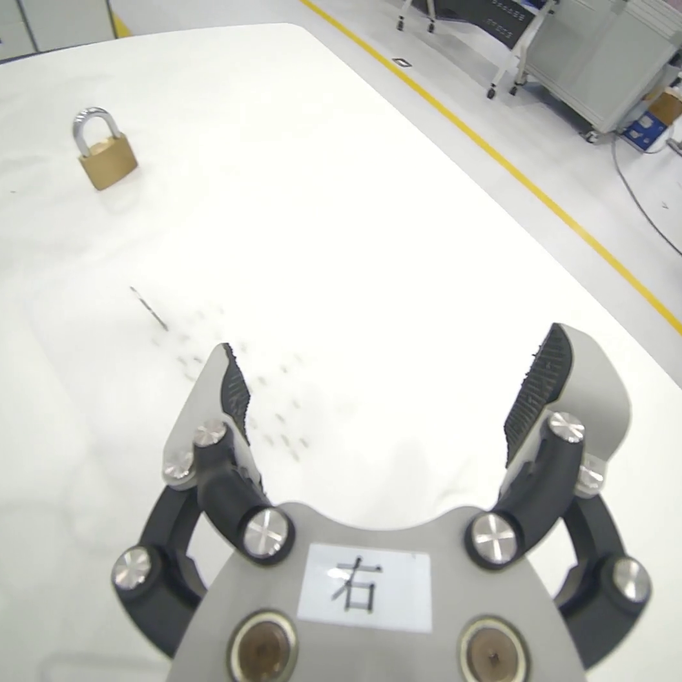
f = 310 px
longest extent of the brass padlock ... 5.9 cm
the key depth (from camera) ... 22.4 cm
